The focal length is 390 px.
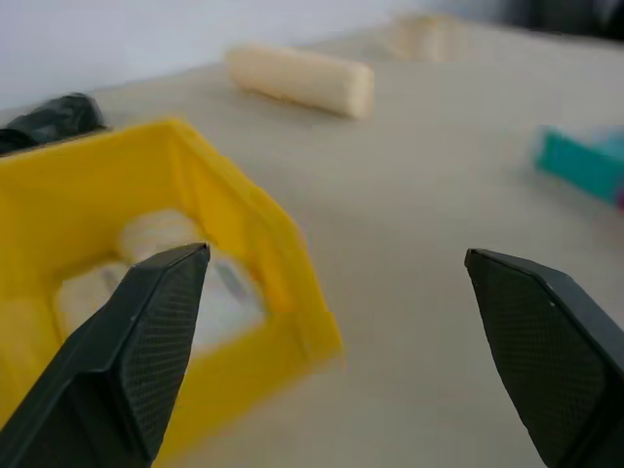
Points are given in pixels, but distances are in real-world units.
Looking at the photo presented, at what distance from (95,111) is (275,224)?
14.59 inches

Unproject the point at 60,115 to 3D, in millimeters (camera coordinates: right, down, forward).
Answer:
(-266, -128, 405)

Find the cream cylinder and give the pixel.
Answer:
(302, 78)

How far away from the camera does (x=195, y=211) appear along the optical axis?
0.265 meters

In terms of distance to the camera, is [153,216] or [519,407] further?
[153,216]

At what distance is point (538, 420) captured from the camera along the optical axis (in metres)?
0.071

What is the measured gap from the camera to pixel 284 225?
0.585 feet

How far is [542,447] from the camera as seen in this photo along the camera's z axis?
7.0cm

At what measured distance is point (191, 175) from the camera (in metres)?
0.252

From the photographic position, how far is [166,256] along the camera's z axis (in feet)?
0.284

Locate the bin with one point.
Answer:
(284,244)

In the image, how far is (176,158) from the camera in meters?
0.263

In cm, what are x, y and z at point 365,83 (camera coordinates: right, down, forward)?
(6.2, -17.5, 44.2)

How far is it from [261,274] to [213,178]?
0.066 metres

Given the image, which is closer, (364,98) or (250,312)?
(250,312)

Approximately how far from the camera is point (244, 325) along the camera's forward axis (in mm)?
194

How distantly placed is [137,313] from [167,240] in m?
0.193

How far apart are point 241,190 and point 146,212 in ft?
0.349

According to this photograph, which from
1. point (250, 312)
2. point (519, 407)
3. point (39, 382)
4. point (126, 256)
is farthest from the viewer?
point (126, 256)
